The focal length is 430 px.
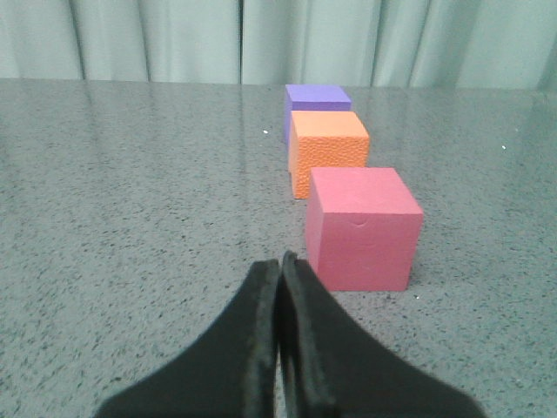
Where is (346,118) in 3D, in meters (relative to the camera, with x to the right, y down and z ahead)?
(0.061, -0.064, 0.385)

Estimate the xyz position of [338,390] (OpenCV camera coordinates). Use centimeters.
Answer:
(0.9, 2.9, 6.2)

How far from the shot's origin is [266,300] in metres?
0.095

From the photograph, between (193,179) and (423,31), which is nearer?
(193,179)

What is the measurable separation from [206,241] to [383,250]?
0.129 m

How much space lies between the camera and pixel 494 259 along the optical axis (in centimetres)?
31.1

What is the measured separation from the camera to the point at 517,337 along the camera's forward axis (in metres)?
0.247

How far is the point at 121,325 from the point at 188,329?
3.8 cm

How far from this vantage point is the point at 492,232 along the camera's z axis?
0.342 m

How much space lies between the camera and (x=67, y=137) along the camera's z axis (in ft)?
1.553

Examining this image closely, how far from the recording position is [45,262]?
0.944 feet

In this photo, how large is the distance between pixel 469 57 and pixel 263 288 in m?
0.716

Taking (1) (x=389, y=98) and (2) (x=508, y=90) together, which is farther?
(2) (x=508, y=90)

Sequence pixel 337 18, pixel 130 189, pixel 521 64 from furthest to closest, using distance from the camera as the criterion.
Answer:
pixel 521 64 > pixel 337 18 > pixel 130 189

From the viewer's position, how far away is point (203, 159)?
0.438 m

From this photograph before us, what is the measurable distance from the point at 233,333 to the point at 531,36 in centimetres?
77.6

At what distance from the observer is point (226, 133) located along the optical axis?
0.503 m

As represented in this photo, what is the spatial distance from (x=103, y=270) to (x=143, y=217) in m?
0.066

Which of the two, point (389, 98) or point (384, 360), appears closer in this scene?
point (384, 360)

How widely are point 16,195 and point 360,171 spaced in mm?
286

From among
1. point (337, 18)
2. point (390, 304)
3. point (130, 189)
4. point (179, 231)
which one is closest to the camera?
point (390, 304)

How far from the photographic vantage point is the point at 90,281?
0.897 ft

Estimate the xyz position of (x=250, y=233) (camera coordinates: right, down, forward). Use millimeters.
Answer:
(-22, 34, 326)
